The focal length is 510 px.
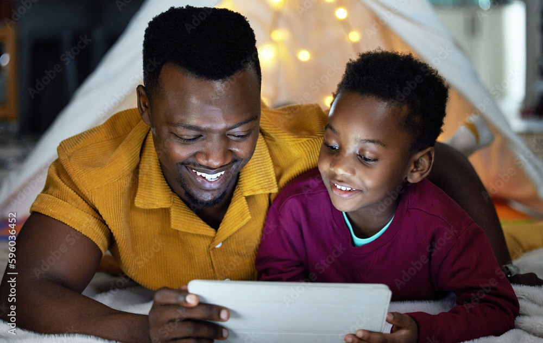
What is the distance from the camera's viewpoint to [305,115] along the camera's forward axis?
1.34m

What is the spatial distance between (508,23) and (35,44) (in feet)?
14.2

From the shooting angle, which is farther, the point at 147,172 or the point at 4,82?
the point at 4,82

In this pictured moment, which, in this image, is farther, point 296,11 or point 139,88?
point 296,11

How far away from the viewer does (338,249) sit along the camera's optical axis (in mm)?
1149

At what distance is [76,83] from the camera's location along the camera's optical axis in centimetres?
365

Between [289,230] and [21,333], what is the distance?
56cm

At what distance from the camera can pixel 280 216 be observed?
3.80 ft

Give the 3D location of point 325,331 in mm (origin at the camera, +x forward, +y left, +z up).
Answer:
(888, -94, -277)

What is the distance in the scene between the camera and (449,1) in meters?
5.11

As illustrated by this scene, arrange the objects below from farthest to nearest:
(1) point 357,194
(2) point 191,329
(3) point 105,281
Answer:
(3) point 105,281 → (1) point 357,194 → (2) point 191,329

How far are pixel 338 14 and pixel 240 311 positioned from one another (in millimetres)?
1345

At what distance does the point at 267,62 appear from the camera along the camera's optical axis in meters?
1.95

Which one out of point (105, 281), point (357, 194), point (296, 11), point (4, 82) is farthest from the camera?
point (4, 82)

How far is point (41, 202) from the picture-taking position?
1.03 m

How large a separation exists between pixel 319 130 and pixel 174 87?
17.0 inches

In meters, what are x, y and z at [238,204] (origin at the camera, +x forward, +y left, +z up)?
(1.16, 0.07, -0.08)

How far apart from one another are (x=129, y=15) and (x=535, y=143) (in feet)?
9.46

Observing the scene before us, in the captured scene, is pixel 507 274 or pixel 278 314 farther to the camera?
pixel 507 274

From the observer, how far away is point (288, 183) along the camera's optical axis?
1.22 m

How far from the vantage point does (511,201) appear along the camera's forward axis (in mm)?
1980

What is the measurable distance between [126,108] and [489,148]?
4.11 ft

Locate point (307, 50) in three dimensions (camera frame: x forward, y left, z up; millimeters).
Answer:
(1975, -139, 467)
